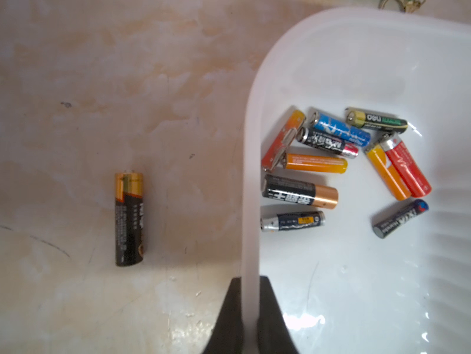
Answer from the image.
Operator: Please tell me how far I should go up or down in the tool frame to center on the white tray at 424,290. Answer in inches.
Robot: down by 2.1in
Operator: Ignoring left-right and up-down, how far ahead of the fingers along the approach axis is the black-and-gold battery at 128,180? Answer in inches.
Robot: 1.4in
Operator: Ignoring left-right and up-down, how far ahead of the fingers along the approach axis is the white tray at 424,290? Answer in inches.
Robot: 1.4in
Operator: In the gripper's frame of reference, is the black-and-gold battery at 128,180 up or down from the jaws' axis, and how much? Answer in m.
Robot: up by 0.035m
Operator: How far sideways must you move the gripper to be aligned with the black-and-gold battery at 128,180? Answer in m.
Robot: left by 0.067m
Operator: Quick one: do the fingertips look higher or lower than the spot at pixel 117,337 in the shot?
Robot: higher
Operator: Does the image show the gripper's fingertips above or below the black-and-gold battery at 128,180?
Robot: below
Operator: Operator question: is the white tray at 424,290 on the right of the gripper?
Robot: yes
